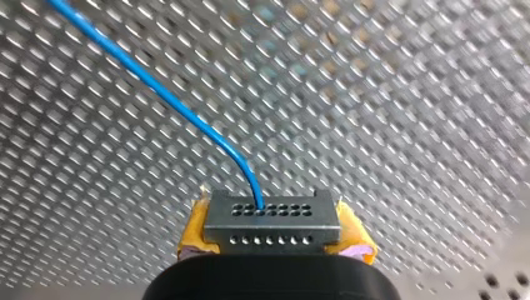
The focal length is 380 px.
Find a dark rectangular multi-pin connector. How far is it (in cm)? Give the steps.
Position in the image: (289, 228)
Edge pixels: (205, 221), (338, 221)
Size in the image = 338 - 205 = 133 px
Actual size ~ 4.0 cm
Distance = focal length * actual size / size in the image = 380 * 4.0 / 133 = 11.4 cm
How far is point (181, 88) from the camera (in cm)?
26.4
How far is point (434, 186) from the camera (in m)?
0.312
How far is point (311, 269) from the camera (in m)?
0.081
